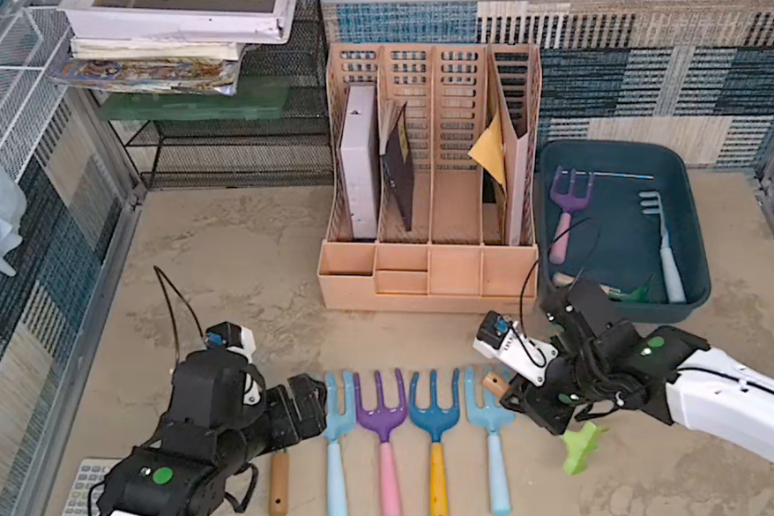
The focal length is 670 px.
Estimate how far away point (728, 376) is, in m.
0.563
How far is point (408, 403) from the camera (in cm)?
95.5
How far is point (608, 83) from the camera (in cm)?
113.5
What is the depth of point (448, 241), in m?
1.137
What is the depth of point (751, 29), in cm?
105.6
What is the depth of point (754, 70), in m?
1.112
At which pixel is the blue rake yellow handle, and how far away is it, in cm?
(435, 421), 93.6 cm
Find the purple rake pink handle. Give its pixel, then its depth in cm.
(385, 421), 93.3 cm
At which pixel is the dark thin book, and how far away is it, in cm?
(398, 154), 113.0 cm
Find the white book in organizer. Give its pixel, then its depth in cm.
(360, 145), 98.6 cm
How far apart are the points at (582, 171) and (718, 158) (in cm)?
26.7
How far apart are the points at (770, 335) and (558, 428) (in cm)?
47.0
